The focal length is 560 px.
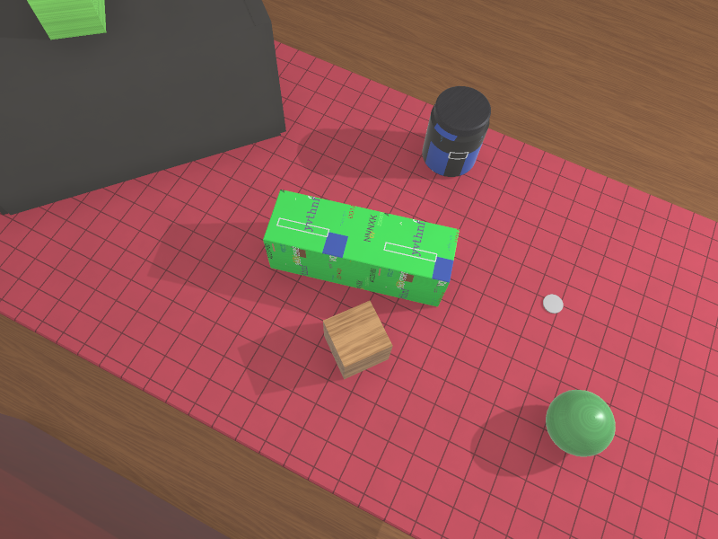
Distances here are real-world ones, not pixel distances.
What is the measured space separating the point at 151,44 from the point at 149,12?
0.045 m

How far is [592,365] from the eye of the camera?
2.084ft

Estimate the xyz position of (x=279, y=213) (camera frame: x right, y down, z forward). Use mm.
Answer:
(-87, -62, 613)

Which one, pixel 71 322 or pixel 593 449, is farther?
pixel 71 322

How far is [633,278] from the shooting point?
68.1cm

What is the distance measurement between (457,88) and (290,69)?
261 millimetres

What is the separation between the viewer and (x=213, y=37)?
0.573m

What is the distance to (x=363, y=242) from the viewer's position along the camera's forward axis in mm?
603

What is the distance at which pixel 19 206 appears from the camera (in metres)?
0.678

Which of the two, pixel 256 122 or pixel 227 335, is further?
pixel 256 122

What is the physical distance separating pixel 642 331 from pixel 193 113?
583 mm

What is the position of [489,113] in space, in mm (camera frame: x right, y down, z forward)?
(152, -181, 650)

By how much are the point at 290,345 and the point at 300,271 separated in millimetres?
88

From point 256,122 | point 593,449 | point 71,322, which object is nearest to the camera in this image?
point 593,449

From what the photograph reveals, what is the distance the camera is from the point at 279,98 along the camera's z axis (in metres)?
0.690

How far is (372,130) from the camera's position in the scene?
0.756m

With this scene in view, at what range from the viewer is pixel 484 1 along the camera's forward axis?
1.832 m
